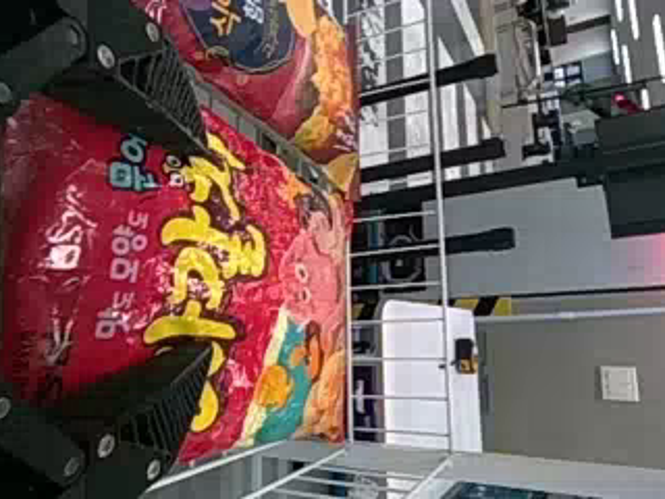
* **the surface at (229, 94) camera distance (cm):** 23
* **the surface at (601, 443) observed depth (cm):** 152
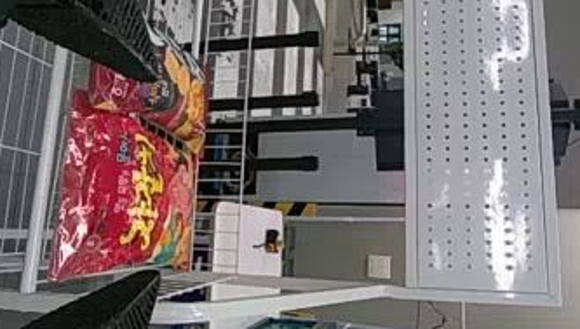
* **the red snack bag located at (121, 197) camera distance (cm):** 38
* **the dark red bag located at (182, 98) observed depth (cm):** 46
